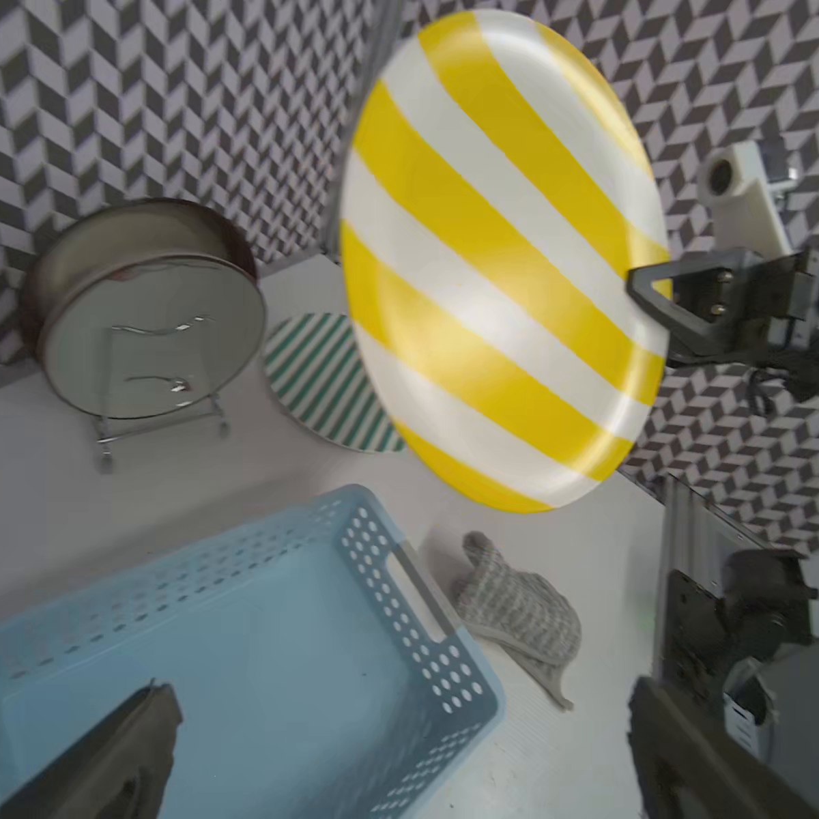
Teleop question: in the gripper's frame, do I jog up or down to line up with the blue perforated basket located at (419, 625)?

down

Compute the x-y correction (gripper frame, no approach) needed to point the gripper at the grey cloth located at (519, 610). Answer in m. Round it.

right by 0.16 / down by 0.26

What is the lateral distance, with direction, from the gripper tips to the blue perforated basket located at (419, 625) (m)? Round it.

right by 0.05

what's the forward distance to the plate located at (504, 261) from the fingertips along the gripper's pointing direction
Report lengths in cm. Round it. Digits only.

21

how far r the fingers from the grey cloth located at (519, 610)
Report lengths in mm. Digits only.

406

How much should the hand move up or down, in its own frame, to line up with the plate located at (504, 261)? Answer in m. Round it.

up by 0.05

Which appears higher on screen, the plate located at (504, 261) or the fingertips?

the plate located at (504, 261)

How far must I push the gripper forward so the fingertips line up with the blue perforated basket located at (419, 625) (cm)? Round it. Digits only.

22

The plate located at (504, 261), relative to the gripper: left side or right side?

right

